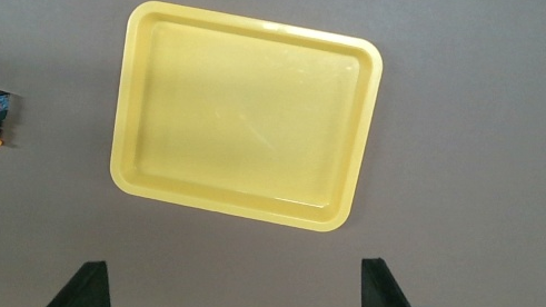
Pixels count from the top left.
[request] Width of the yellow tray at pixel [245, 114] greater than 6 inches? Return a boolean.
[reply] true
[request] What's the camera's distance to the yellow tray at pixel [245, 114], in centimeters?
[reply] 59.2 centimeters
